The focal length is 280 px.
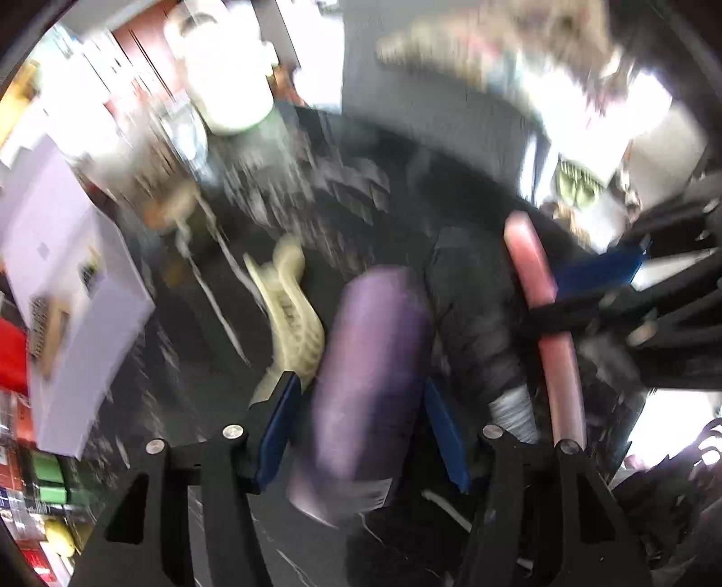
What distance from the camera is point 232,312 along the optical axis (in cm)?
17.0

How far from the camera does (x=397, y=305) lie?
11.3 centimetres

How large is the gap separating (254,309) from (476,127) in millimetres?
338

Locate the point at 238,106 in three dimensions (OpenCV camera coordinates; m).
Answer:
(-0.149, -0.245, 0.252)

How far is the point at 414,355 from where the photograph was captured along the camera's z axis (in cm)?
11.2

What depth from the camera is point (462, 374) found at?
0.426 feet

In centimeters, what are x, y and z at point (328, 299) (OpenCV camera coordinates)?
(-1.8, -0.3, 16.0)

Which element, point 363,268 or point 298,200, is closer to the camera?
point 363,268

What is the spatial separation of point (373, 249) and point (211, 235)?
0.464 feet

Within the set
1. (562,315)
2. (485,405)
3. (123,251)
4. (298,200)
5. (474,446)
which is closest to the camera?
(474,446)

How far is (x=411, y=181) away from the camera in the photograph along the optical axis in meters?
0.188

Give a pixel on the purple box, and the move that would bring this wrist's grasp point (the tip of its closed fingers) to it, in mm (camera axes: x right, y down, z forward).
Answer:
[370,375], offset (4, -8, -26)

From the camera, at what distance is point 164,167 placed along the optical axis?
0.580 feet

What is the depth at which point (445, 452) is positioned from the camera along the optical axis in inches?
3.21

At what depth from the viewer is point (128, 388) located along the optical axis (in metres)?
0.164

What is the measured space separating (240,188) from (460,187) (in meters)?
0.190

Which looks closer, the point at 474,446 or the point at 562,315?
the point at 474,446

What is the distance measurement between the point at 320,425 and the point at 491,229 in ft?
0.496
